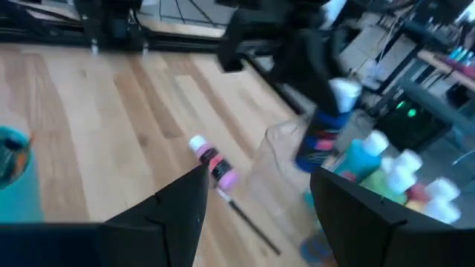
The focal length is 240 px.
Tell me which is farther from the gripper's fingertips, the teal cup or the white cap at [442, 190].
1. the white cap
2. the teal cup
1
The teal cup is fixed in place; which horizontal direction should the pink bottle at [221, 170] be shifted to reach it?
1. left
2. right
1
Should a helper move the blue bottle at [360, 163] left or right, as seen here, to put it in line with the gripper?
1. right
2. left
2
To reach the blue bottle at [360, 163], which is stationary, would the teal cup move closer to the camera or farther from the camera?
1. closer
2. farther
2
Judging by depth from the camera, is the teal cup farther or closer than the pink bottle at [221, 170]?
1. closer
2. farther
1
